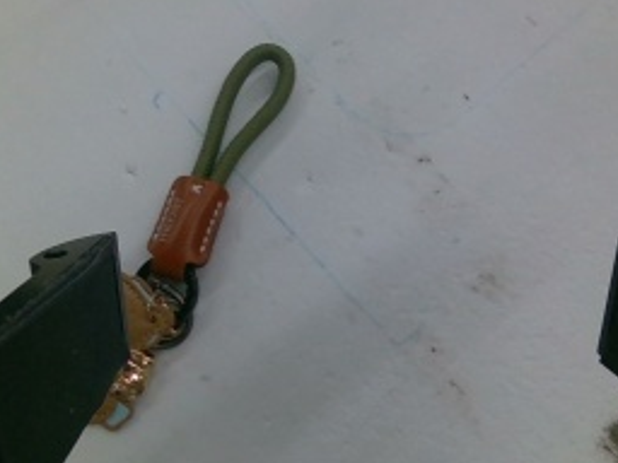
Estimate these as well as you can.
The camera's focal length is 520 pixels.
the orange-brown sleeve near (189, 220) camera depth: 7.6 inches
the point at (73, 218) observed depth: 8.3 inches
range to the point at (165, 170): 8.5 inches
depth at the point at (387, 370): 7.5 inches
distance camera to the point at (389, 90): 8.8 inches
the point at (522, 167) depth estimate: 8.3 inches
